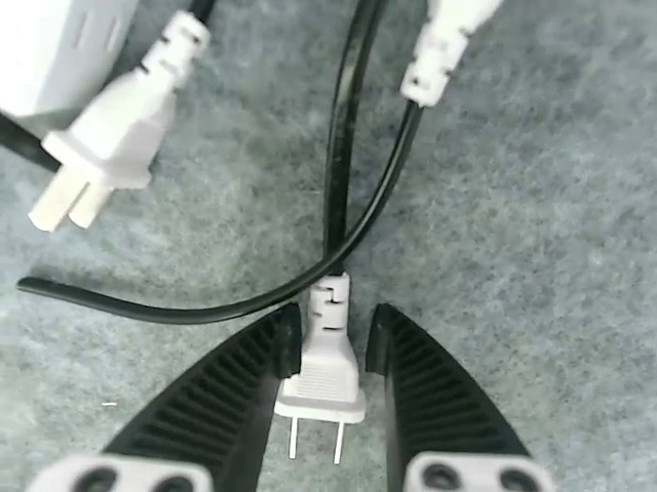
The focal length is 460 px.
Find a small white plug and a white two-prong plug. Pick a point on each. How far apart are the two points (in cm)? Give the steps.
Small white plug: at (455, 19), depth: about 8.8 cm
White two-prong plug: at (108, 148), depth: about 9.3 cm
Gap across the image: about 7.1 cm
Depth gap = 9.3 - 8.8 = 0.5 cm
Total distance = sqrt(gap across the image^2 + depth gap^2) = sqrt(7.1^2 + 0.5^2) = 7.1 cm
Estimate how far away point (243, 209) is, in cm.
11.6
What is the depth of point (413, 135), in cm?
10.1
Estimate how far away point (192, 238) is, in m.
0.120
